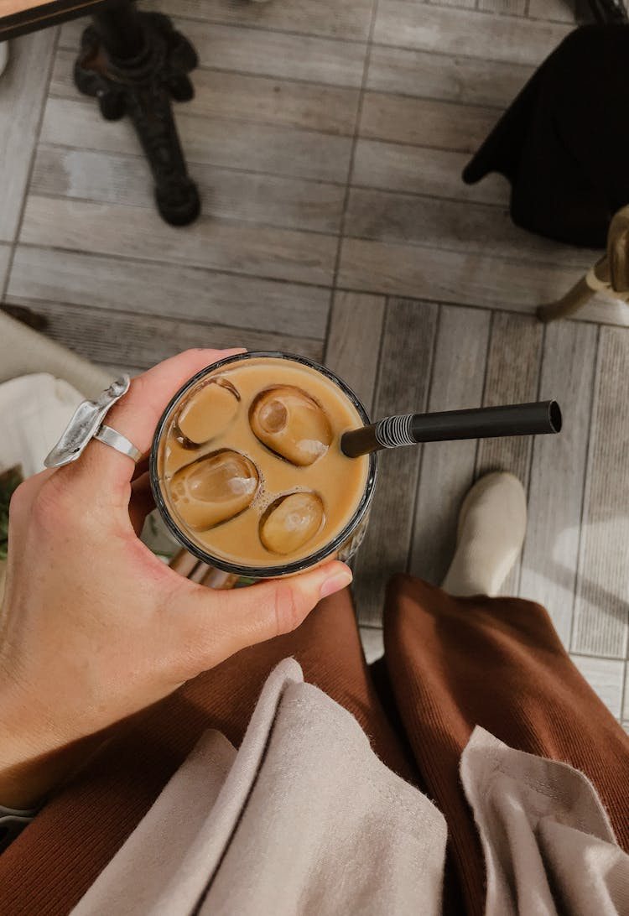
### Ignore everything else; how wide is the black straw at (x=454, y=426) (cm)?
0.8 cm

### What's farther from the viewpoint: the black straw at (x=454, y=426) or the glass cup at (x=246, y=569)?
the glass cup

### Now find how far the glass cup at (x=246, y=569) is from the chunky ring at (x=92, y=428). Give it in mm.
72 mm

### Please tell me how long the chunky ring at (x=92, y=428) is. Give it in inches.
1.6 in

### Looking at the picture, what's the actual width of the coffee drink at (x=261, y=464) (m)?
0.078 m

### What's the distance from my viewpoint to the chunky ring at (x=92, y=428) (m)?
0.295 m

